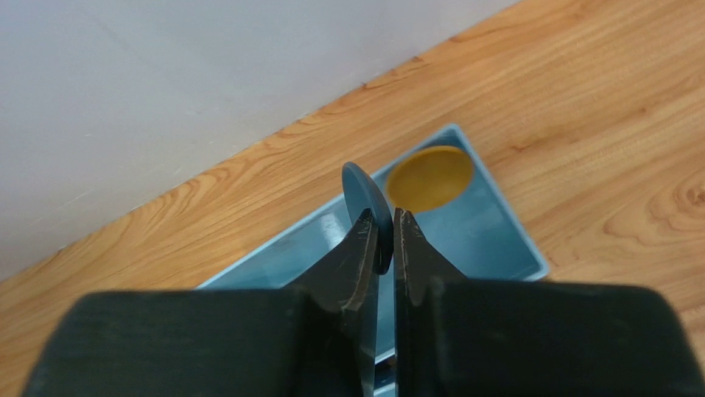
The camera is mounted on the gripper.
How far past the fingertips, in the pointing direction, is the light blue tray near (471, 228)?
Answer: around 44 mm
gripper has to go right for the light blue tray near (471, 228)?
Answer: yes
